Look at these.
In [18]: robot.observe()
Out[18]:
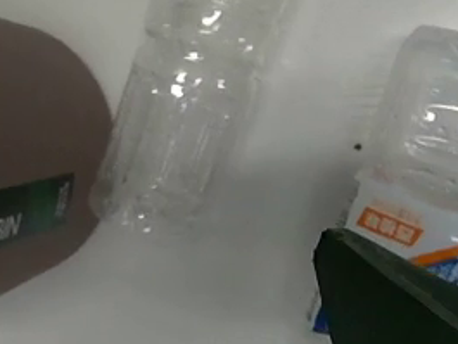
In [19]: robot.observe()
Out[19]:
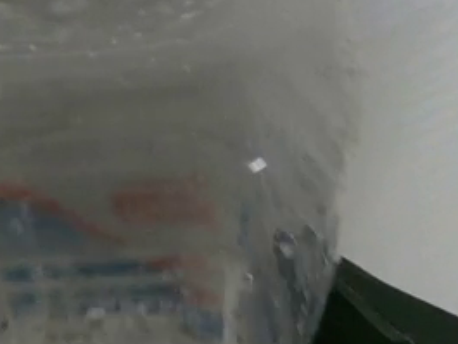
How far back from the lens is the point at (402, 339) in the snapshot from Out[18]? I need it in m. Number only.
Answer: 0.111
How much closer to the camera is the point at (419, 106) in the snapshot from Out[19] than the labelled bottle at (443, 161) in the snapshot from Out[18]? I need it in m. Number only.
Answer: 0.156
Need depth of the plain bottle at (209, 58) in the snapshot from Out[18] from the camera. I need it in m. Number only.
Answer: 0.335
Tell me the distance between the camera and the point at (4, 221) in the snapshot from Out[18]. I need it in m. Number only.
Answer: 0.278
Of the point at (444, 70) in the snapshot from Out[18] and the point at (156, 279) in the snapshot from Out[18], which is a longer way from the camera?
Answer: point at (156, 279) in the snapshot from Out[18]
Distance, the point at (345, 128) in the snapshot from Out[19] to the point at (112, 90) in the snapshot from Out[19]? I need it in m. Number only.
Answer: 0.051
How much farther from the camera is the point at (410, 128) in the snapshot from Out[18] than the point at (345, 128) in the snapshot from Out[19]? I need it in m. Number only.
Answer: 0.162
